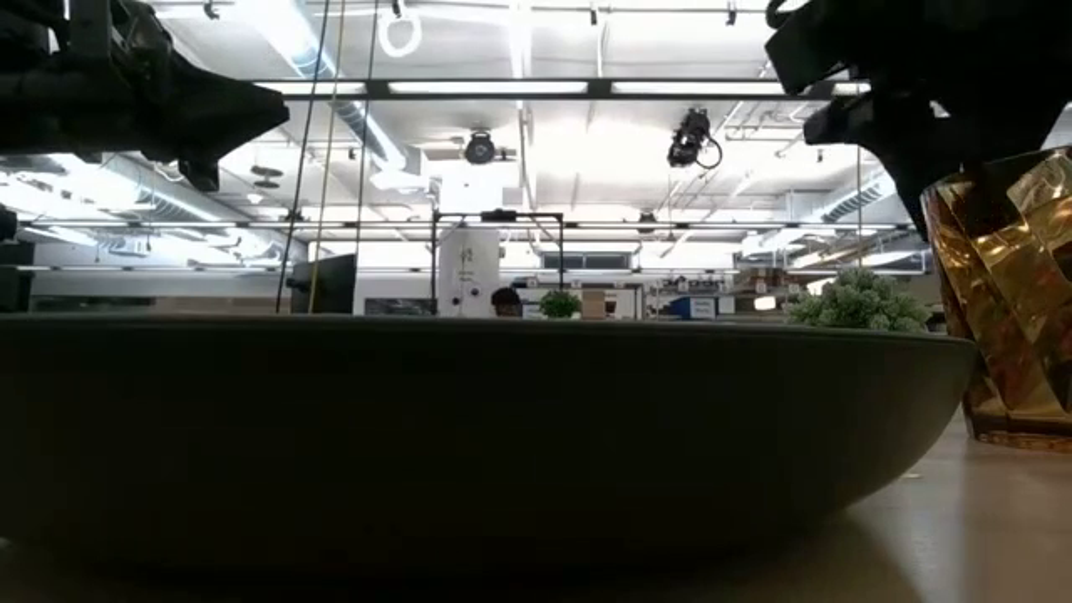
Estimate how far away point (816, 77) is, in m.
0.294
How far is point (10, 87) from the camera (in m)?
0.360
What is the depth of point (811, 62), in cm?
26.8
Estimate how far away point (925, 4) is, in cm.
25.3
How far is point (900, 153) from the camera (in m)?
0.303
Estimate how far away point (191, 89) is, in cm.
39.1
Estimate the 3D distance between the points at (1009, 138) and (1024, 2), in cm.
7.0
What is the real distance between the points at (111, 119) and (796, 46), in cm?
43.3
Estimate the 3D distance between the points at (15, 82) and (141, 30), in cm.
8.9
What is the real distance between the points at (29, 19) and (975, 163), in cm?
59.4
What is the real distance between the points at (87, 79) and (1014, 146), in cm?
49.2
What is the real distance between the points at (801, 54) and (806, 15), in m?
0.018
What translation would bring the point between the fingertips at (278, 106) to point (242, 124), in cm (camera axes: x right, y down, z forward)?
-3.0, 1.4, 0.3
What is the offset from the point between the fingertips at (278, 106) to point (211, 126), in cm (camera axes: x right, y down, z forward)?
-5.2, 1.6, 0.0
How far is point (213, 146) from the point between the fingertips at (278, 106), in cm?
5.9
